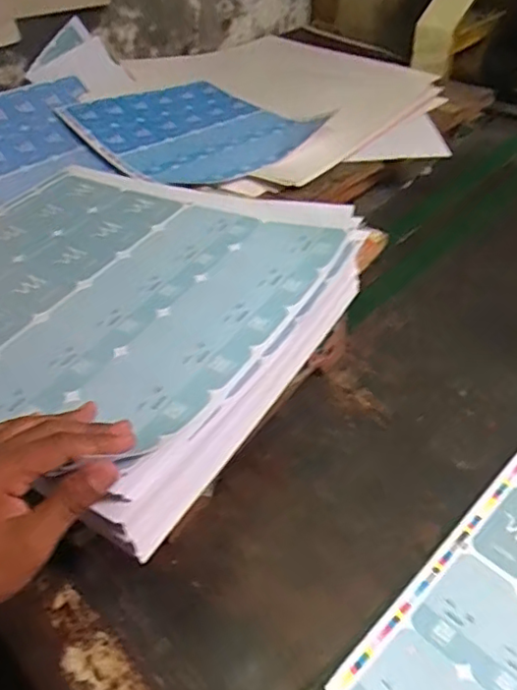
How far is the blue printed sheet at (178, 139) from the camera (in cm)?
106.1
